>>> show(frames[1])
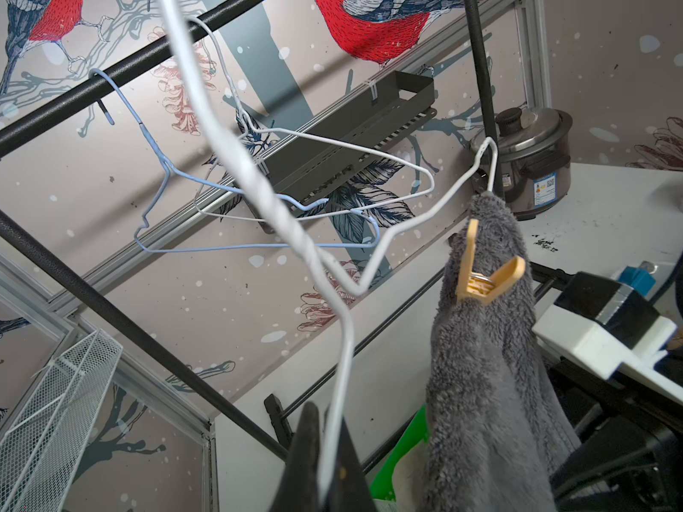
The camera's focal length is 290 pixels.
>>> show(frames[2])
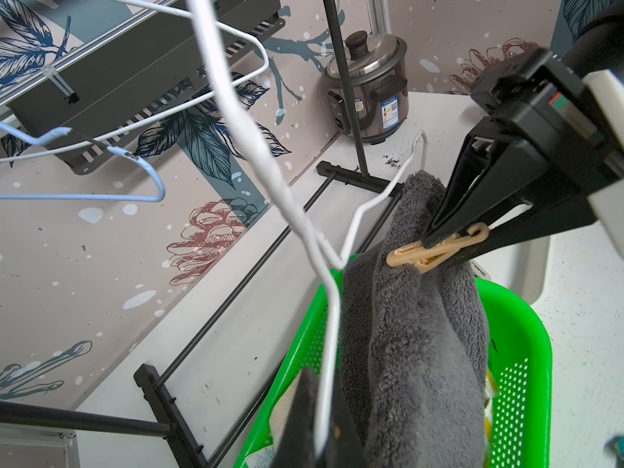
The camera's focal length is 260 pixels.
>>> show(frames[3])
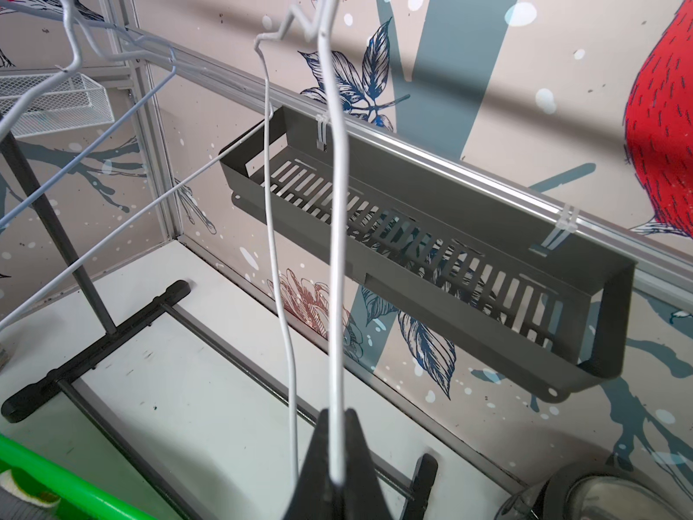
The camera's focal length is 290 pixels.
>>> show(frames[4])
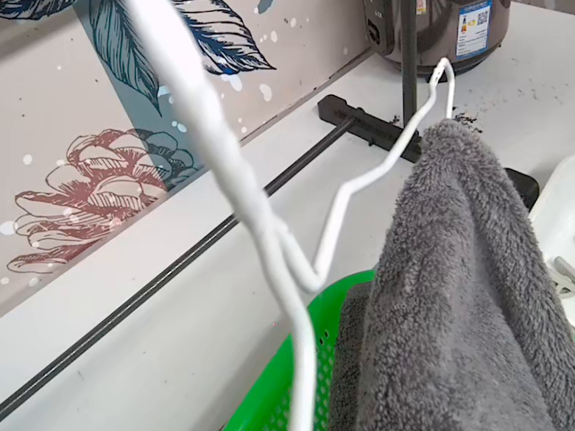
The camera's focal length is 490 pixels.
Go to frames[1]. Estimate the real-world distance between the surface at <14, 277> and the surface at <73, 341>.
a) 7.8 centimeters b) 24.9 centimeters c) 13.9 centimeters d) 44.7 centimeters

c) 13.9 centimeters

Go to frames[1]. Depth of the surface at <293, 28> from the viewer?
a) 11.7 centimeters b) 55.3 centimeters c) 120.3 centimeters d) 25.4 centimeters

b) 55.3 centimeters

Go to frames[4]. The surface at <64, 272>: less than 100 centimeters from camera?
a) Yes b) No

a) Yes

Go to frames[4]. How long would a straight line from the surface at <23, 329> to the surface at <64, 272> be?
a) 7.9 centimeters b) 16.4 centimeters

a) 7.9 centimeters

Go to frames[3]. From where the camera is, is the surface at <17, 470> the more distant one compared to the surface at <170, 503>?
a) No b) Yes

a) No

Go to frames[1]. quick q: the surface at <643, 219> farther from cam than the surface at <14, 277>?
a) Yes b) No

a) Yes

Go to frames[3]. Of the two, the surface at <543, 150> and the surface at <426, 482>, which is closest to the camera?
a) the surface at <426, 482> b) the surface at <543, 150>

b) the surface at <543, 150>

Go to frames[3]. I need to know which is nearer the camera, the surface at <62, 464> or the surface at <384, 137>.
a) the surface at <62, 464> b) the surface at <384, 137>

b) the surface at <384, 137>

